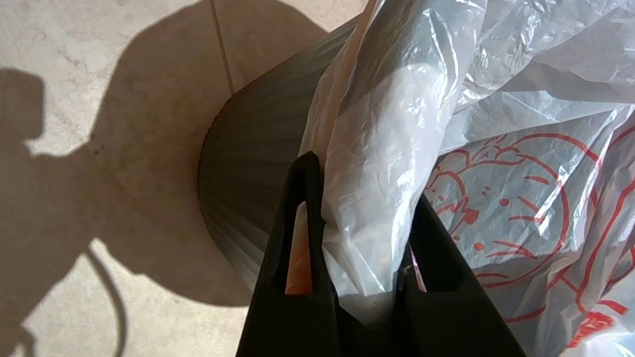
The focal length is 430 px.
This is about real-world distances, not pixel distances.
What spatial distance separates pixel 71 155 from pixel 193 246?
0.402ft

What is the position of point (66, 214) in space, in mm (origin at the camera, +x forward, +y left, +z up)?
(322, 193, -28)

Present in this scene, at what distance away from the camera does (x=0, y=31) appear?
294 millimetres

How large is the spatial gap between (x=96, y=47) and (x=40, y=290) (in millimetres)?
191

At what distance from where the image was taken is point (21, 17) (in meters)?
0.299

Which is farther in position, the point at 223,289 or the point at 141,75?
the point at 223,289

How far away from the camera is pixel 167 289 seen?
14.37 inches

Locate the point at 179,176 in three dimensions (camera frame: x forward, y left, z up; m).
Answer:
(0.364, 0.119, 0.001)

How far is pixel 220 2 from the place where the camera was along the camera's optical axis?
371mm

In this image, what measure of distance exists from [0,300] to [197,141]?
0.617 feet

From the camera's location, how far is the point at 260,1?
389 millimetres

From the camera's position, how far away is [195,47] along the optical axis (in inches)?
14.26

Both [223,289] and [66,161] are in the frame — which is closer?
[66,161]

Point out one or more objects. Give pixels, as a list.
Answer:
- new bag (544,204)

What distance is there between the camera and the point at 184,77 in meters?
0.359

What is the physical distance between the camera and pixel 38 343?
31.8 centimetres

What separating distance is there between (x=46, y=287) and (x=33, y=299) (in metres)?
0.012
